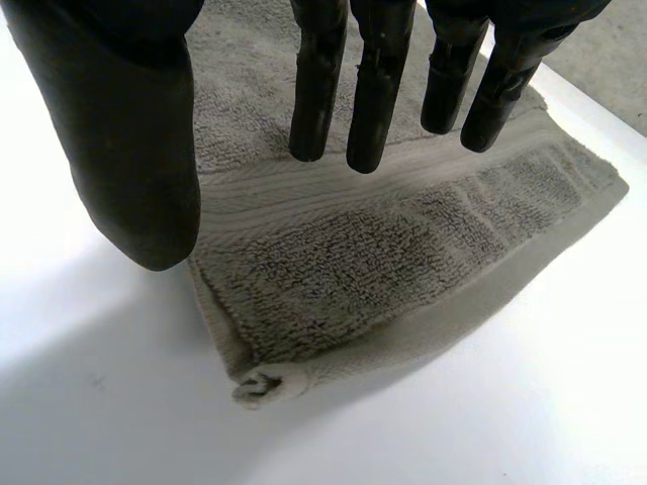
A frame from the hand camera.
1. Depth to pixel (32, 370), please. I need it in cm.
Approximately 10.6 cm.
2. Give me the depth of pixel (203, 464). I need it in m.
Approximately 0.108 m.
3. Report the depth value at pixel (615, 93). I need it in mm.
Approximately 576 mm.
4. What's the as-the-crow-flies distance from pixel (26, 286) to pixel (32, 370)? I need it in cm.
Approximately 2.6 cm.
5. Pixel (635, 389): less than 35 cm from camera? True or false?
True.
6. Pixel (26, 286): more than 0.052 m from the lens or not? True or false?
True.
